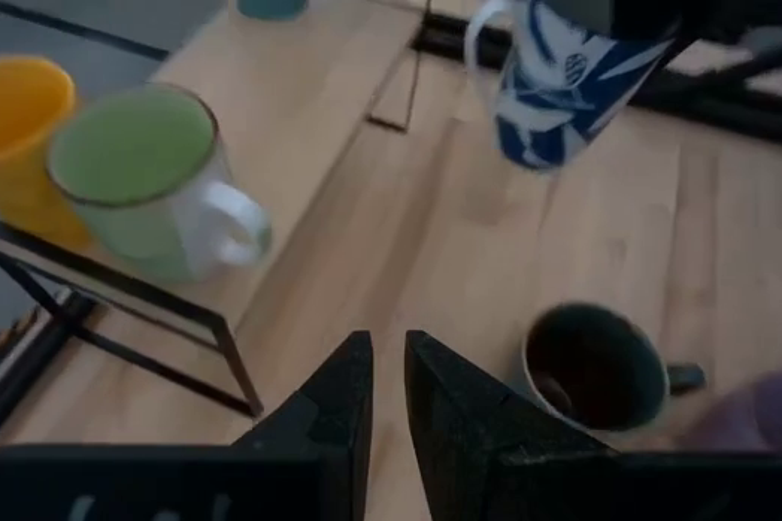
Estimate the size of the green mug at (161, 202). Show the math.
Physical size ≈ 11.5 cm
Opposite edges: (106, 97), (202, 278)
Size in the image = √((202 - 106)² + (278 - 97)²) = 205 px
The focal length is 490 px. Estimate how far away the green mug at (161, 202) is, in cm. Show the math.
Distance = focal length × physical size / size in the image = 490 × 11.5 / 205 = 27.5 cm
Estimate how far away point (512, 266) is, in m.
0.506
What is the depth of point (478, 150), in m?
0.592
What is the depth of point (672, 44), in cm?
27.3
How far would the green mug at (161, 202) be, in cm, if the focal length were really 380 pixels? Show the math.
Distance = focal length × physical size / size in the image = 380 × 11.5 / 205 = 21.3 cm
